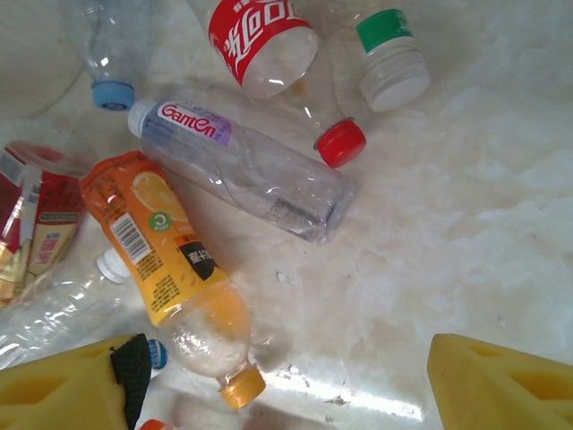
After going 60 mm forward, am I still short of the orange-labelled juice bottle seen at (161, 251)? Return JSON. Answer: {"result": true}
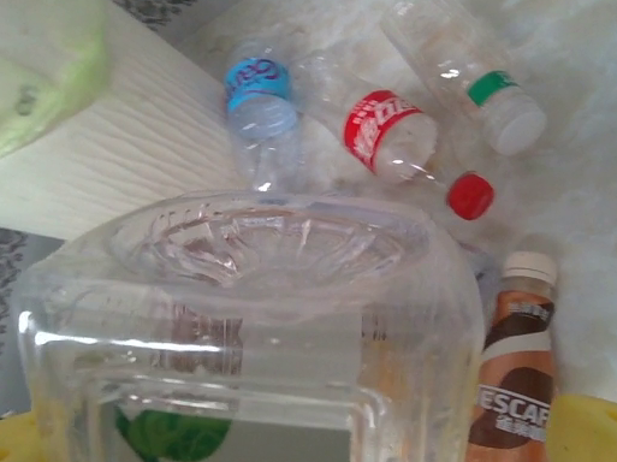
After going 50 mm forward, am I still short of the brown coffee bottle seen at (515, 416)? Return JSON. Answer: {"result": true}
